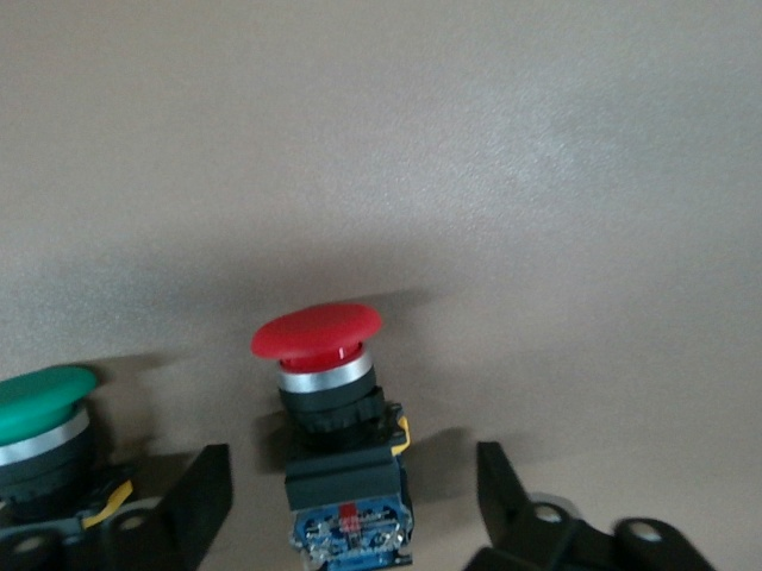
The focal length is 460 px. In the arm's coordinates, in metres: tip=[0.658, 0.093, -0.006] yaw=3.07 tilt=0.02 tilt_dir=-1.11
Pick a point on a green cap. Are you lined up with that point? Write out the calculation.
Green cap: at (42, 399)
Going straight down, the gripper lands at: (353, 454)
Error right in the image ~ -0.090 m
Error up in the image ~ 0.031 m
Image right, in the arm's axes = (cos(yaw), sin(yaw)) = (cos(3.07), sin(3.07)) = (-0.997, 0.072)
Image up, in the arm's axes = (-sin(yaw), cos(yaw)) = (-0.072, -0.997)
Move = error right * image right + error up * image up = -0.090 * (-0.997, 0.072) + 0.031 * (-0.072, -0.997) = (0.087, -0.037) m
Target = tip + move = (0.658, 0.093) + (0.087, -0.037) = (0.745, 0.056) m
Distance to move = sqrt(0.087**2 + (-0.037)**2) = 0.095 m
Lined up (within 0.02 m)? 0.095 >= 0.02, so no
